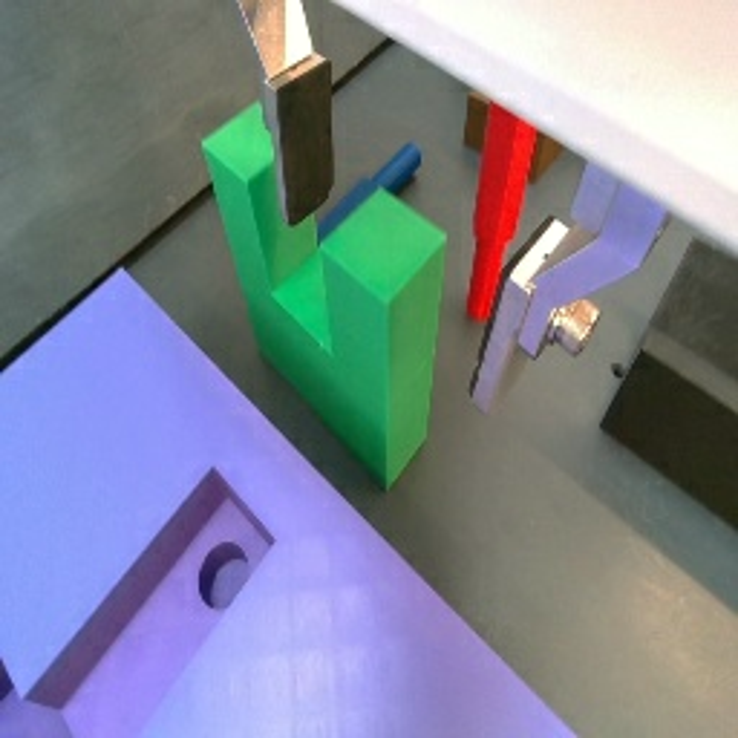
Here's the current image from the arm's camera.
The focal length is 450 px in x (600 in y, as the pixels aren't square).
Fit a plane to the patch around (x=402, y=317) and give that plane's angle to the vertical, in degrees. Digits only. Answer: 0
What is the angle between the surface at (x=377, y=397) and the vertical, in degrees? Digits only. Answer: 0
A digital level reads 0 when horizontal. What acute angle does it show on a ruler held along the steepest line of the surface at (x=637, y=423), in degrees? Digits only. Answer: 89
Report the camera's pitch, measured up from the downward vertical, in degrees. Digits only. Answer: 37
